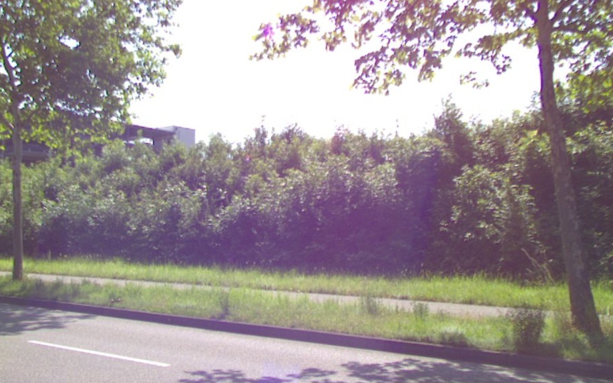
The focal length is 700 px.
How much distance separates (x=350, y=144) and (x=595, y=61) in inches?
644

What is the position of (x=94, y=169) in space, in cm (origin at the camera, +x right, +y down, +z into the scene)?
(-1412, -144, 4540)

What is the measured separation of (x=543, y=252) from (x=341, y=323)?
12175mm

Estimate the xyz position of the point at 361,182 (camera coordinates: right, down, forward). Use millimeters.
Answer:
(1991, -294, 26321)

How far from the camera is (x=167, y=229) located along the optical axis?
101 ft

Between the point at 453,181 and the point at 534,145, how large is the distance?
3.51 m

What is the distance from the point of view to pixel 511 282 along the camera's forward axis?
20232 mm

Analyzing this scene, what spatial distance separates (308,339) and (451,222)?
14564 millimetres

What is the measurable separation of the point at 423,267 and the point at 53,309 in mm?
12929

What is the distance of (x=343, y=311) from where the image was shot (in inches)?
529

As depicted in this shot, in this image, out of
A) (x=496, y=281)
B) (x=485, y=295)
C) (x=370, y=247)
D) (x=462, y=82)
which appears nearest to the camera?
(x=462, y=82)

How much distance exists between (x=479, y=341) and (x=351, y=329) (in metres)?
1.95

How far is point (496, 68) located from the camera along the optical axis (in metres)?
13.9

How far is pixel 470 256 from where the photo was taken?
900 inches

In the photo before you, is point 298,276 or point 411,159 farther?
point 411,159

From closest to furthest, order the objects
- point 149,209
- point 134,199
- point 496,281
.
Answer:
point 496,281 < point 149,209 < point 134,199

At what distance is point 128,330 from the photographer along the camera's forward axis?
1167cm

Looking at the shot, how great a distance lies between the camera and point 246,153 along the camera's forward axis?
35238 millimetres

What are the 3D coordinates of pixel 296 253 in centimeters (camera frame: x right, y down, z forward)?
(-40, 221, 2566)

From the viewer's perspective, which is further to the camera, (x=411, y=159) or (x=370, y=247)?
(x=411, y=159)

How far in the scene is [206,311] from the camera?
12969 millimetres

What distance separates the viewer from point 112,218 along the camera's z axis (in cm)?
3270

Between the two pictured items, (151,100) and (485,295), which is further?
(151,100)
